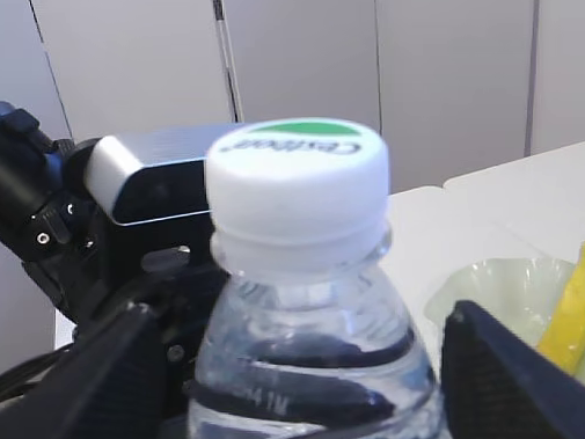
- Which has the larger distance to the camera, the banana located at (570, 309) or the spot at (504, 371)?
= banana located at (570, 309)
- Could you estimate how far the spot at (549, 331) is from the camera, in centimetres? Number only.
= 57.4
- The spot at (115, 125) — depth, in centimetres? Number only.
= 135.3
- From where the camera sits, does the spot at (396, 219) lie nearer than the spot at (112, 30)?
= Yep
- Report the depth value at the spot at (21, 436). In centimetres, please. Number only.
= 7.4
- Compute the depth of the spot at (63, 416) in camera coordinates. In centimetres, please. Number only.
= 7.9
